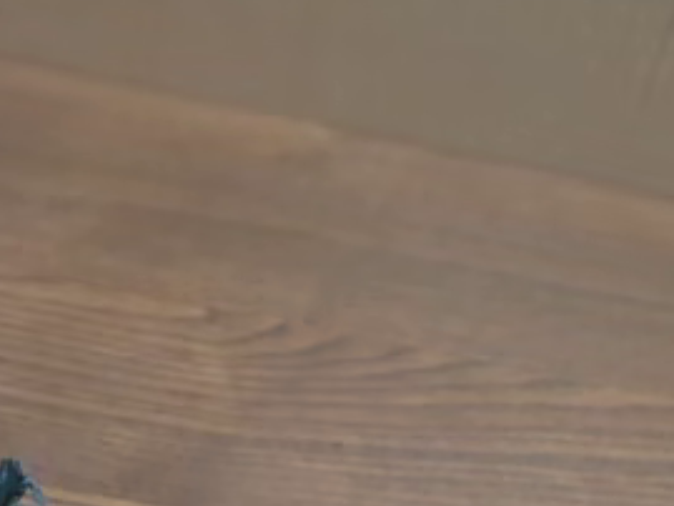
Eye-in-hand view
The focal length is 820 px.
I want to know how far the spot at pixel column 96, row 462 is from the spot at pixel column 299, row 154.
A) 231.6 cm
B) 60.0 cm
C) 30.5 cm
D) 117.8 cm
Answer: C
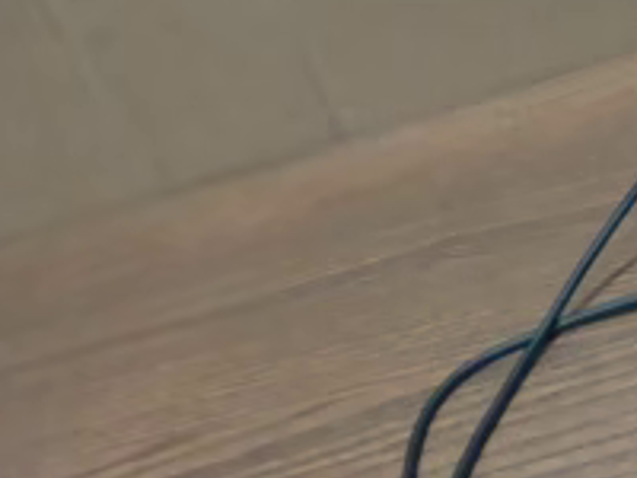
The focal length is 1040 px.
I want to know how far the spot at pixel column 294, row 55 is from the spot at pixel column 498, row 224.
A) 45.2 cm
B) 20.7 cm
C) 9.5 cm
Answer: B
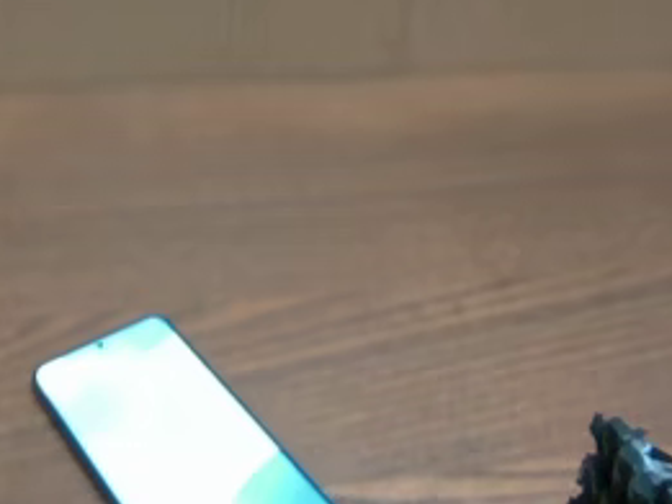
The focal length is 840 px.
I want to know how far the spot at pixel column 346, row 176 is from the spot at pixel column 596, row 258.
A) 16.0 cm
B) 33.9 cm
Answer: A
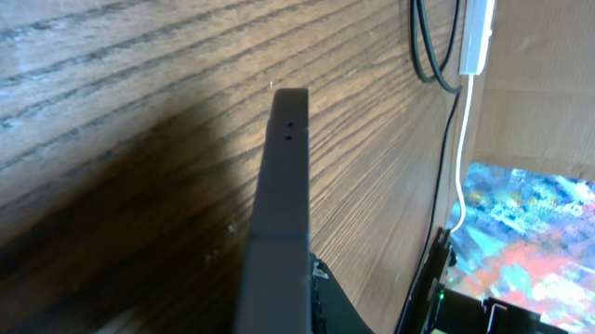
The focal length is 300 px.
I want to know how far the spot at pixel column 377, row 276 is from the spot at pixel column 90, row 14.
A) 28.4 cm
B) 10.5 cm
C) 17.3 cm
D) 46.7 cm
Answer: A
